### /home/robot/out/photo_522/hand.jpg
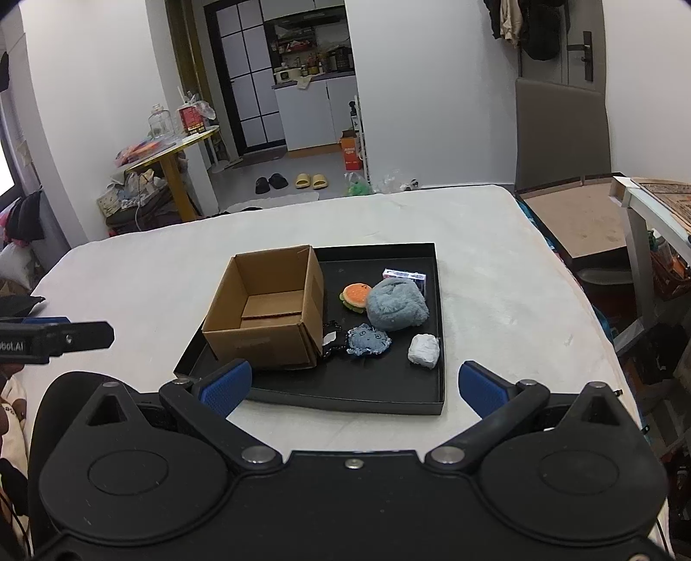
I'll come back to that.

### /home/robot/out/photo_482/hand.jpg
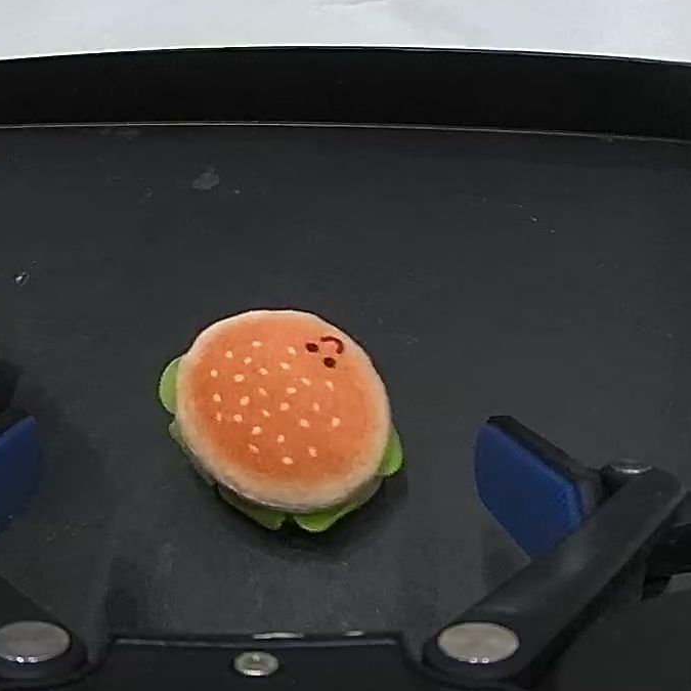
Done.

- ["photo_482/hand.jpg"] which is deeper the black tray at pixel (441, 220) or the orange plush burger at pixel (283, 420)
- The black tray
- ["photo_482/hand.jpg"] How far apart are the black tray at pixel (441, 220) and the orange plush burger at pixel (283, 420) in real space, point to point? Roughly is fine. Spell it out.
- Ten centimetres
